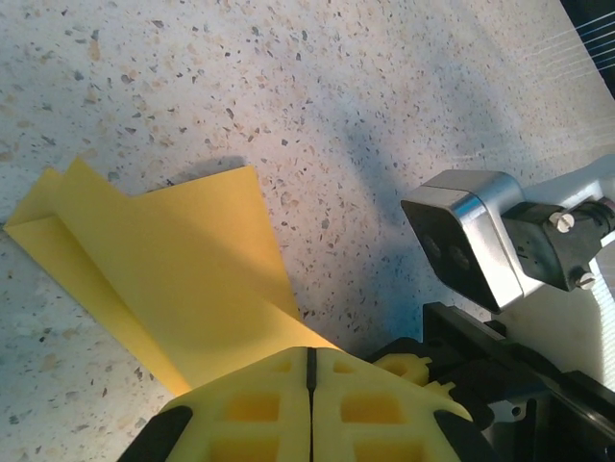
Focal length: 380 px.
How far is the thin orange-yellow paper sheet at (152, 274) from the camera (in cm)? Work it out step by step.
Actual span ≈ 6.7 cm
Edges: (84, 305), (268, 222)
Span in pixels = sqrt((268 - 84)^2 + (305 - 222)^2) = 202 px
Distance = focal length * actual span / span in pixels = 380 * 6.7 / 202 = 12.6 cm
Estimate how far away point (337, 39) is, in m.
0.179
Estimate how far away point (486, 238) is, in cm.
11.1
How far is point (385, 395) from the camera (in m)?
0.069
